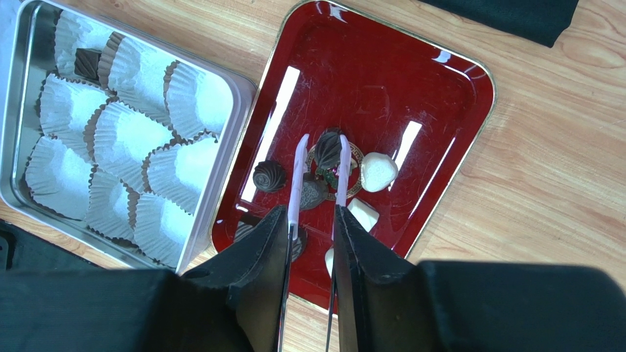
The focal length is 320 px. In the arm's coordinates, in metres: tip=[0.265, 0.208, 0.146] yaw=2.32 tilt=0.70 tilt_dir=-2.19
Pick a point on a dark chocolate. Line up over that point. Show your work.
Dark chocolate: pixel (328, 149)
Spot straight below the gripper: (332, 167)
Gap right in the image ~ -0.003 m
Gap up in the image ~ 0.016 m
Image right, in the arm's axes = (cos(yaw), sin(yaw)) = (cos(2.32), sin(2.32)) = (-0.681, 0.732)
Image up, in the arm's axes = (-sin(yaw), cos(yaw)) = (-0.732, -0.681)
Move = gap right * image right + gap up * image up = -0.003 * (-0.681, 0.732) + 0.016 * (-0.732, -0.681) = (-0.010, -0.013) m
New position = tip + move = (0.265, 0.208) + (-0.010, -0.013) = (0.255, 0.195) m
Distance to move = sqrt((-0.010)**2 + (-0.013)**2) = 0.016 m
Lined up before moving (within 0.02 m)? 0.016 < 0.02, so yes
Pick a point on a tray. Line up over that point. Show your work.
Tray: pixel (412, 81)
Spot straight below the gripper: (332, 167)
Gap right in the image ~ 0.061 m
Gap up in the image ~ 0.069 m
Image right, in the arm's axes = (cos(yaw), sin(yaw)) = (cos(2.32), sin(2.32)) = (-0.681, 0.732)
Image up, in the arm's axes = (-sin(yaw), cos(yaw)) = (-0.732, -0.681)
Move = gap right * image right + gap up * image up = 0.061 * (-0.681, 0.732) + 0.069 * (-0.732, -0.681) = (-0.092, -0.002) m
New position = tip + move = (0.265, 0.208) + (-0.092, -0.002) = (0.173, 0.206) m
Distance to move = sqrt((-0.092)**2 + (-0.002)**2) = 0.092 m
Lined up before moving (within 0.02 m)? 0.092 >= 0.02, so no
